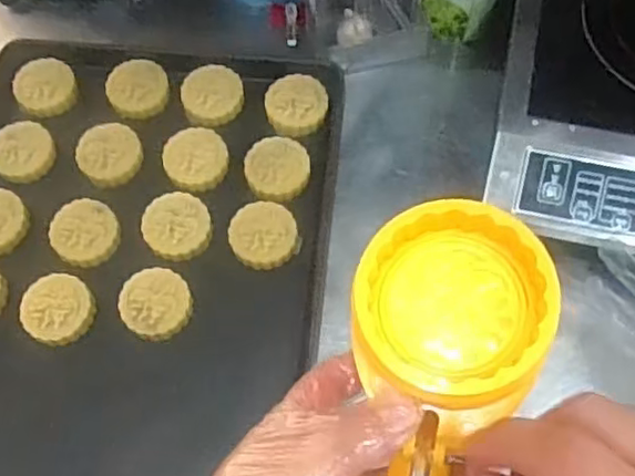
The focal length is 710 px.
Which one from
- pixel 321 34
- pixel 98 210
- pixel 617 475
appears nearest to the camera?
pixel 617 475

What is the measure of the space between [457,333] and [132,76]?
1.993ft

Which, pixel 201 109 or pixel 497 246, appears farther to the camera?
pixel 201 109

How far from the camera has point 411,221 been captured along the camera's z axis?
0.297 metres

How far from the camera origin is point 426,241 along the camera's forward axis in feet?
1.011

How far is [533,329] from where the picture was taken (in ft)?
0.954

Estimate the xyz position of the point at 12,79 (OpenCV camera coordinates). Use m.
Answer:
(-0.351, -0.183, 0.802)

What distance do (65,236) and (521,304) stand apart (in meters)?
0.539

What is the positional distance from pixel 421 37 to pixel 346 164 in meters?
0.196

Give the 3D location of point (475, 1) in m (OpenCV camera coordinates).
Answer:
(0.178, -0.266, 0.797)

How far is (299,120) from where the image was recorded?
78.0 cm

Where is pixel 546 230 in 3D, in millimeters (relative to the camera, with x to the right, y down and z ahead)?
(217, -7, 674)

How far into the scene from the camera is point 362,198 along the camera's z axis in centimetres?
76.3

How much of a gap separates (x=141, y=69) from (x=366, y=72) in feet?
0.888

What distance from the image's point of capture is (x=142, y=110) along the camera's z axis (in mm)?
794

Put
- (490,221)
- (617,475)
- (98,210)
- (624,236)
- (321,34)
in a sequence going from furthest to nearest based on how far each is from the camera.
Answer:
(321,34) → (98,210) → (624,236) → (490,221) → (617,475)

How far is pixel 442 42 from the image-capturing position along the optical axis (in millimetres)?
848

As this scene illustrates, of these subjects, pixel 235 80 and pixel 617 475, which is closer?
pixel 617 475

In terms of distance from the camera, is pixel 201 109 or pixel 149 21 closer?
pixel 201 109

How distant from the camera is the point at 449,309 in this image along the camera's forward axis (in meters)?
0.301

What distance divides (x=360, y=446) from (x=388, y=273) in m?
0.074

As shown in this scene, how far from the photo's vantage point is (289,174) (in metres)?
0.746

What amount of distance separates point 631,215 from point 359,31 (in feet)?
1.131
